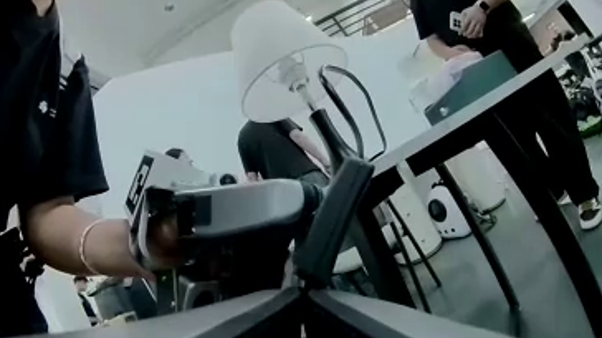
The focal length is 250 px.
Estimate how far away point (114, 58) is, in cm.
477.6
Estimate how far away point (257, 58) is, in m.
0.37
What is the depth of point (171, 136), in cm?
253.1
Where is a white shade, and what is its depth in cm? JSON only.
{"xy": [272, 38], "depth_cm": 36.8}
